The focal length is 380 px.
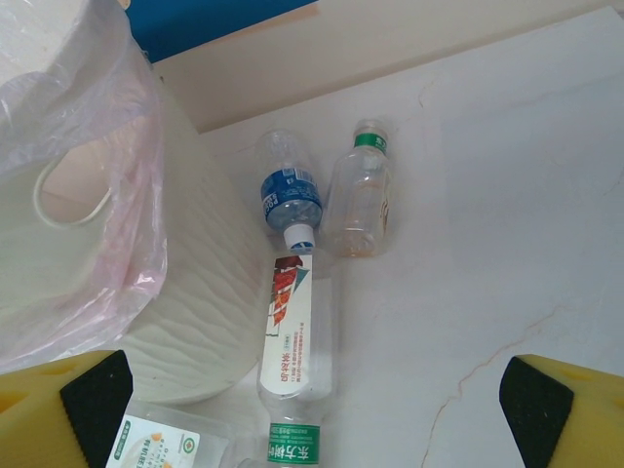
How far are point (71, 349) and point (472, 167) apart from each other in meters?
0.40

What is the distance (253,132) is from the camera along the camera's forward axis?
0.57m

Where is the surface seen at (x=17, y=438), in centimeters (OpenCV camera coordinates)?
(-4.7, 3.3, 6.1)

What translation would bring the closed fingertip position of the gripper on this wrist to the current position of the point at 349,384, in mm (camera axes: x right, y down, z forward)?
(34, 101, 247)

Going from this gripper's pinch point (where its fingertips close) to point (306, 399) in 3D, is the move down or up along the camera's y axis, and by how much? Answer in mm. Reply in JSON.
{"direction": "down", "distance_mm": 95}

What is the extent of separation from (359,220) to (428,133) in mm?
168

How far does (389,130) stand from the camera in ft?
1.58

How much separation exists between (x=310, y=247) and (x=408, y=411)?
172 millimetres

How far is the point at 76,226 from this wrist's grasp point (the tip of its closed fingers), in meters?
0.15

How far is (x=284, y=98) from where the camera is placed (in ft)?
1.88

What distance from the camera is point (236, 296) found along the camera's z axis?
0.32m

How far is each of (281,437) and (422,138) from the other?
1.162 ft

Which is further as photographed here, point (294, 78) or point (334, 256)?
point (294, 78)

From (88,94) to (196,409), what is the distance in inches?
12.03

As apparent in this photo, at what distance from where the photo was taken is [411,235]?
1.304 ft

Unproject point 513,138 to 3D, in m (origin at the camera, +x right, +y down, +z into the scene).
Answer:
(0.222, -0.104, 0.416)

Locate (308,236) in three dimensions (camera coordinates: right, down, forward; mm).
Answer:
(-1, 2, 393)

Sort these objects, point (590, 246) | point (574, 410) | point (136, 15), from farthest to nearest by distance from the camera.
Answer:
1. point (136, 15)
2. point (590, 246)
3. point (574, 410)

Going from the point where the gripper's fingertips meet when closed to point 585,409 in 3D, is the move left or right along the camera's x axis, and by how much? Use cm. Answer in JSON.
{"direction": "right", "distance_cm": 4.7}

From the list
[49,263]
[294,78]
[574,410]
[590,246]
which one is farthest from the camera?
[294,78]

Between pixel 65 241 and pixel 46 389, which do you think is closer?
pixel 46 389

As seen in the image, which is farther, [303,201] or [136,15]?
[136,15]

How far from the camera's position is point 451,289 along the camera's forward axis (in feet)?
1.17

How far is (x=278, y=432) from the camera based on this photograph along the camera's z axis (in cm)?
29.3

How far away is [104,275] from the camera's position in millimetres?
200

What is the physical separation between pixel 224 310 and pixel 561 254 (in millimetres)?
296

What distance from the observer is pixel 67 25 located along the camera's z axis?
175mm
